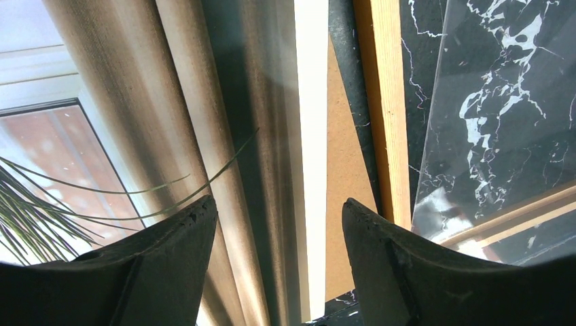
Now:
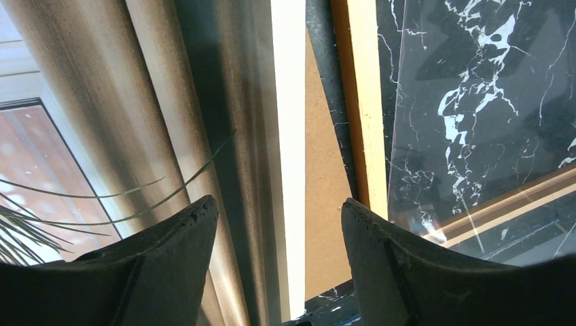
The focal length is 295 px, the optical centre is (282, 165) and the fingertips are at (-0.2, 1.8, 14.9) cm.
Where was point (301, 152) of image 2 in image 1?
[322, 151]
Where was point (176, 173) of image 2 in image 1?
[201, 170]
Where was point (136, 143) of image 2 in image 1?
[164, 141]
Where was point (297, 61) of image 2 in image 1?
[320, 59]
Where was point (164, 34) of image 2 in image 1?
[191, 36]
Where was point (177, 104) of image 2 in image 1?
[203, 103]
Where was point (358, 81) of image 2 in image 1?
[381, 78]
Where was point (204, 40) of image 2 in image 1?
[230, 41]
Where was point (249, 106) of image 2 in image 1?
[272, 105]
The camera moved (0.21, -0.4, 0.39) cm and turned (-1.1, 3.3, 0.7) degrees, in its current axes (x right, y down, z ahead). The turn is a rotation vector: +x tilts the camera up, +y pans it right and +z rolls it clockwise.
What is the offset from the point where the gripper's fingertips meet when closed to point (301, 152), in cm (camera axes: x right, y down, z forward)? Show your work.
Same point in image 1: (322, 151)
Lens distortion: small
Corrected for the turn = (322, 151) rotated by (1.1, -3.3, -0.7) degrees = (305, 145)
Parallax in y = 145 - 152 = -7 px, too small to triangulate
Depth ≈ 20.0 cm
Right of the camera = (x - centre x) · depth / focal length = (301 - 282) · 20.0 / 295 = 1.3 cm
Down from the camera = (y - centre y) · depth / focal length = (152 - 165) · 20.0 / 295 = -0.9 cm
Offset = (right, down, depth) - fingertips = (1.3, -0.9, 20.0) - (-0.2, 1.8, 14.9) = (1.5, -2.7, 5.1) cm
Between the fingers? no
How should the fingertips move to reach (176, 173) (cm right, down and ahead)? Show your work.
Same point in image 1: (201, 170)
Lens distortion: small
Corrected for the turn = (201, 170) rotated by (1.1, -3.3, -0.7) degrees = (182, 165)
Parallax in y = 165 - 173 = -8 px, too small to triangulate
Depth ≈ 18.2 cm
Right of the camera = (x - centre x) · depth / focal length = (176 - 282) · 18.2 / 295 = -6.5 cm
Down from the camera = (y - centre y) · depth / focal length = (173 - 165) · 18.2 / 295 = 0.5 cm
Offset = (right, down, depth) - fingertips = (-6.5, 0.5, 18.2) - (-0.2, 1.8, 14.9) = (-6.3, -1.3, 3.3) cm
Between the fingers? no
